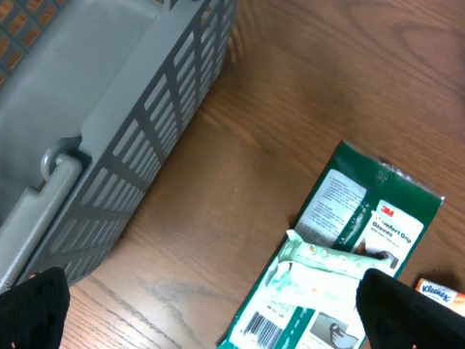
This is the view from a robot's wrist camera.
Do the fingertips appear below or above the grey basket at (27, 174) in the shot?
The fingertips appear below the grey basket at (27, 174) in the shot.
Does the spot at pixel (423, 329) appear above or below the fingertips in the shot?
The spot at pixel (423, 329) appears below the fingertips in the shot.
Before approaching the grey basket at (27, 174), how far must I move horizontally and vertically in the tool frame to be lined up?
Move 9.0in left and 3.9in down.
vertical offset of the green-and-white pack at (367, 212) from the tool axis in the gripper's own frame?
Move the gripper 5.4in down.
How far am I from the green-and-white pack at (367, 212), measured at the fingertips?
Distance is 13.5in.
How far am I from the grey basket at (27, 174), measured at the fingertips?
Distance is 14.7in.
